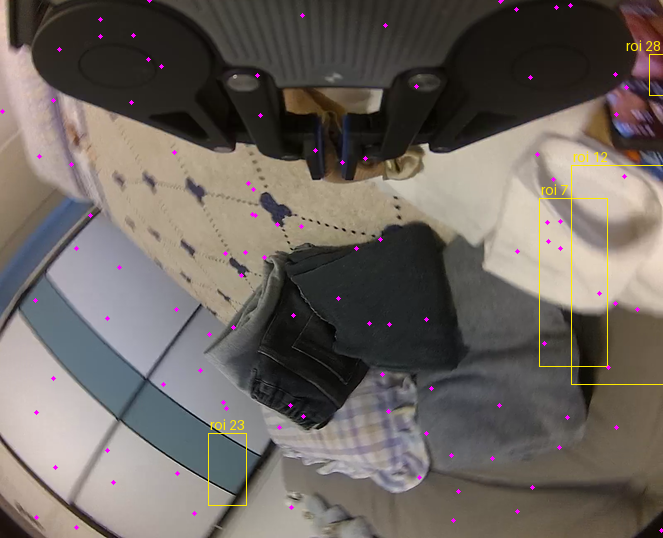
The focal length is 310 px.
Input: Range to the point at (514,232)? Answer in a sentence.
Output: I'd say 0.136 meters.
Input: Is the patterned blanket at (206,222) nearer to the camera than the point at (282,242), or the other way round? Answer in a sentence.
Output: The point at (282,242) is closer.
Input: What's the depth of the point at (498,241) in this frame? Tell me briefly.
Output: Roughly 0.153 meters.
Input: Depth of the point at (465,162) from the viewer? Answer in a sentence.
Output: That's 0.146 meters.
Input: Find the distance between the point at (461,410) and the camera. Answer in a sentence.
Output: The point at (461,410) sits about 0.277 meters away.
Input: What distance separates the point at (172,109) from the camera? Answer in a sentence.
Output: I'd say 0.064 meters.
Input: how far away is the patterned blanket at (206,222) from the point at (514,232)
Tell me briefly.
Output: Somewhere around 0.620 meters.
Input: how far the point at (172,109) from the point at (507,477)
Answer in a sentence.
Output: They're about 0.477 meters apart.
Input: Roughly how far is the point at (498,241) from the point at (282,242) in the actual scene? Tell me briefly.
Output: Best guess: 0.428 meters.
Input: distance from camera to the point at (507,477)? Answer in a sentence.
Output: Its depth is about 0.271 meters.
